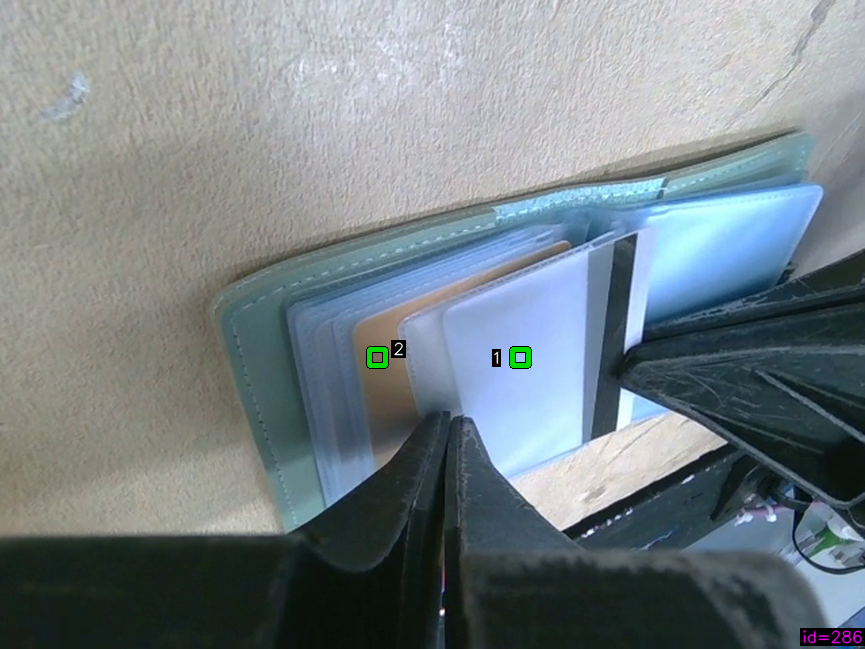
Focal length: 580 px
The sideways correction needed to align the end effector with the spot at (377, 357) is 14 millimetres left.
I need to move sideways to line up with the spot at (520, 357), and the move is 19 millimetres right.
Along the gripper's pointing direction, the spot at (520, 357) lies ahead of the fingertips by 13 millimetres.
